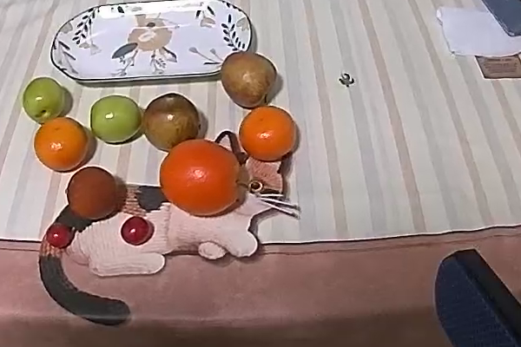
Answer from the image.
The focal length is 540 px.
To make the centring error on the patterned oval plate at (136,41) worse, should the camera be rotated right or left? Right.
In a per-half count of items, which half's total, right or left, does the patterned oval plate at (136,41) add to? Left.
